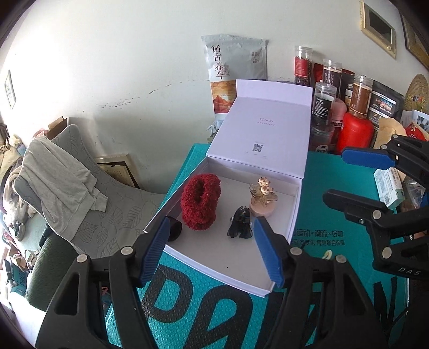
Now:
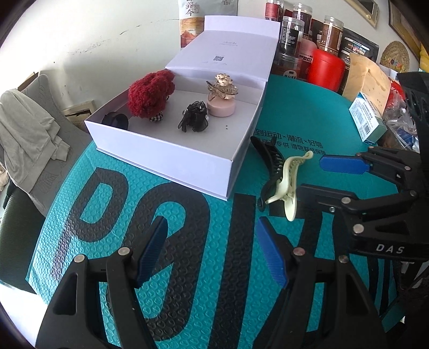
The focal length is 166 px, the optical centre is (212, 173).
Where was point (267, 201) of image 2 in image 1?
hidden
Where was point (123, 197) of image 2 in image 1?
[189, 294]
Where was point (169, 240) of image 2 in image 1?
[226, 323]
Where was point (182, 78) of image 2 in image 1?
[224, 168]
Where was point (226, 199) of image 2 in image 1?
[264, 296]
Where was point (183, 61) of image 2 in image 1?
[224, 149]
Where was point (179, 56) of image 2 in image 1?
[218, 140]
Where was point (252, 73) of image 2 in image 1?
[289, 169]
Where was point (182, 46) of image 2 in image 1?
[216, 112]
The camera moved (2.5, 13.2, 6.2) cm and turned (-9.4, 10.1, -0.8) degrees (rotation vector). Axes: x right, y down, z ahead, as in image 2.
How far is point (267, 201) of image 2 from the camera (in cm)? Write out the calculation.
Match in image 1: hidden, so can't triangulate
Depth ≈ 15.7 cm
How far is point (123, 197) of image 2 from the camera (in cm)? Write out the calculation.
Match in image 1: (189, 294)
Lens distortion: too large to triangulate
Depth ≈ 17.5 cm
